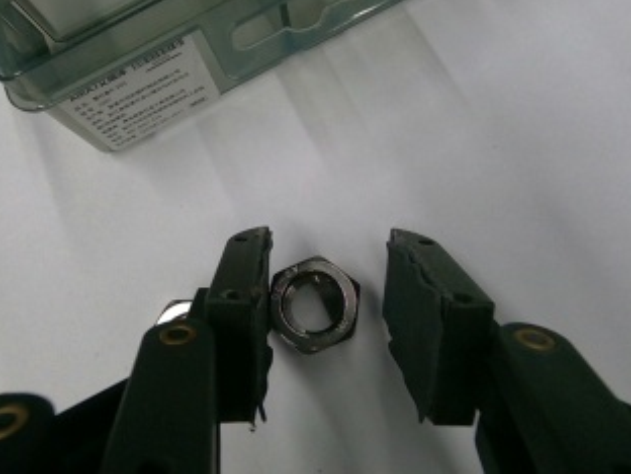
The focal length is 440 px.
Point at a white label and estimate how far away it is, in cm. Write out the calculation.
Position in the image: (160, 86)
Edges: (86, 127), (202, 65)
Size in pixels = √((202 - 86)² + (127 - 65)²) = 132 px
Real size ≈ 3.5 cm
Distance from the camera = focal length · real size / size in pixels = 440 · 3.5 / 132 = 11.7 cm
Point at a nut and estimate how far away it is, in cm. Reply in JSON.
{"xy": [312, 272], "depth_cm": 10.0}
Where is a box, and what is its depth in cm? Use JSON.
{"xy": [116, 57], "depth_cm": 9.6}
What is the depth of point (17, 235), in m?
0.133
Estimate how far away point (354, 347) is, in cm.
11.1
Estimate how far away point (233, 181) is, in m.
0.127
